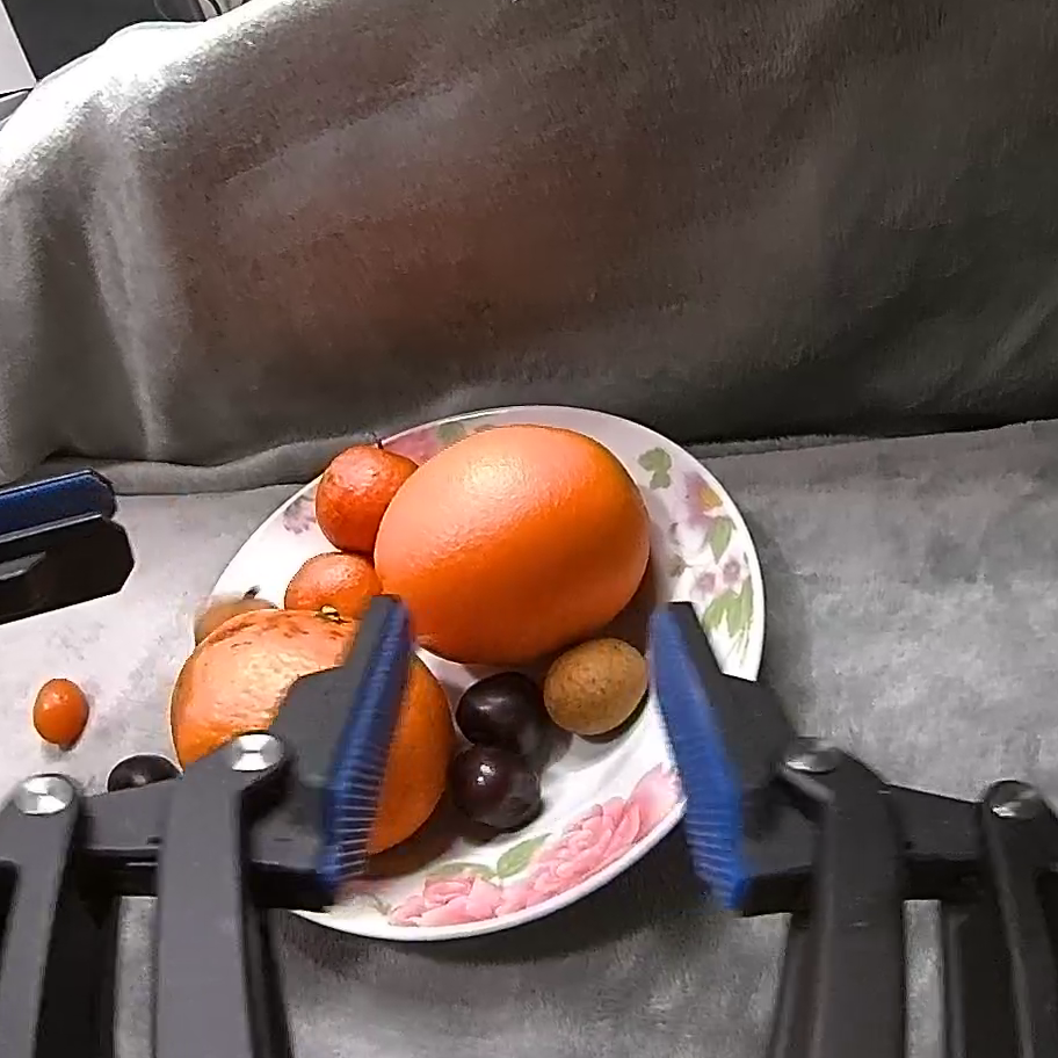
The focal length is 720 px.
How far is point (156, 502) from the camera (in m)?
0.338
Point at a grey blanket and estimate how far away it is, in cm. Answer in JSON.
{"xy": [864, 140], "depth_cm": 17.0}
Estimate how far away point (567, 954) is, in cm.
13.6
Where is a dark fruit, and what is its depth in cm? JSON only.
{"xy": [491, 785], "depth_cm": 15.6}
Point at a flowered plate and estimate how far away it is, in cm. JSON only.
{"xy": [613, 796], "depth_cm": 15.1}
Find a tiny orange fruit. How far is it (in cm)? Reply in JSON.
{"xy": [361, 482], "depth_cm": 21.5}
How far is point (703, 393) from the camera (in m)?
0.242
